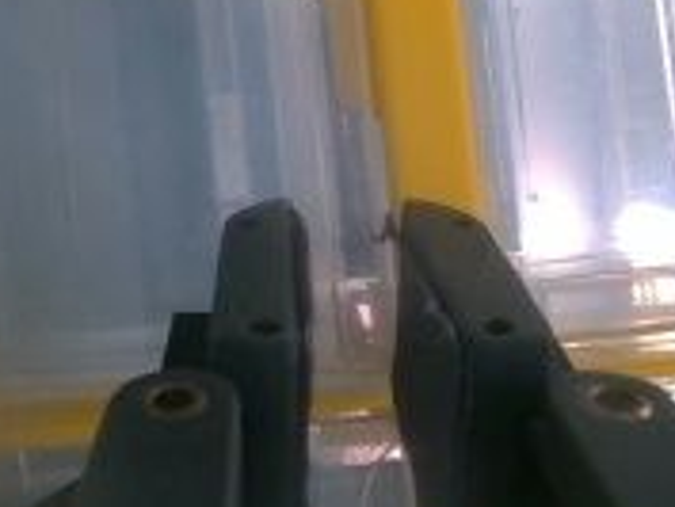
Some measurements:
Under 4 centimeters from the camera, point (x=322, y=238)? no
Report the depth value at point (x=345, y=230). 9.5 centimeters
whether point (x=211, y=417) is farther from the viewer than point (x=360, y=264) no
